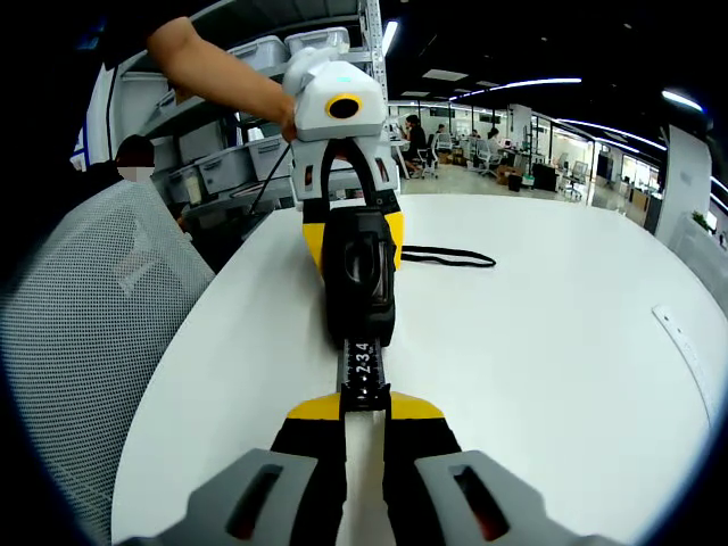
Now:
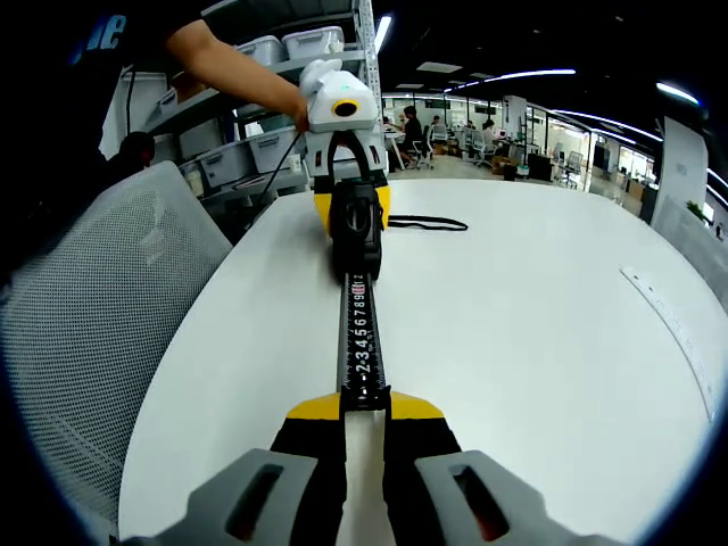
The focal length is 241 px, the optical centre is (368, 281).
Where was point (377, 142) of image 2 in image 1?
[384, 153]
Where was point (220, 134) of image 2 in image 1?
[222, 138]
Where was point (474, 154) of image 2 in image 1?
[479, 163]
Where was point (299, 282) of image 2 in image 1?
[286, 338]
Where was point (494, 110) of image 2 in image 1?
[498, 119]
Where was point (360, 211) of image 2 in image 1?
[364, 255]
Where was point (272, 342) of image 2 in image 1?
[251, 427]
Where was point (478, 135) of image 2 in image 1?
[483, 145]
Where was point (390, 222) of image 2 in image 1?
[403, 256]
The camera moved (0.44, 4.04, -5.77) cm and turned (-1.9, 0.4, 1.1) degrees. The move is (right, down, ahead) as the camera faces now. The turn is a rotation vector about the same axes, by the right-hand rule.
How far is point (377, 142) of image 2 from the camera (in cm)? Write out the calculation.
Same point in image 1: (384, 153)
Lens distortion: too large to triangulate
Depth: about 25.5 cm
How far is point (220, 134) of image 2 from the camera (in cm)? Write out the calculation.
Same point in image 1: (222, 138)
Lens distortion: too large to triangulate
Depth: about 183.7 cm
